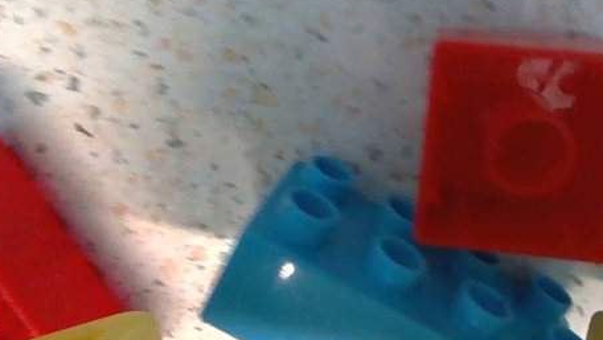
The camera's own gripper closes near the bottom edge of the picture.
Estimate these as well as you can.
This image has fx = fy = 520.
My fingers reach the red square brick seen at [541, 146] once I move 0.02 m to the right, 0.04 m up and 0.00 m back.
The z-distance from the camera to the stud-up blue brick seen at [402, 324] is 0.08 m.
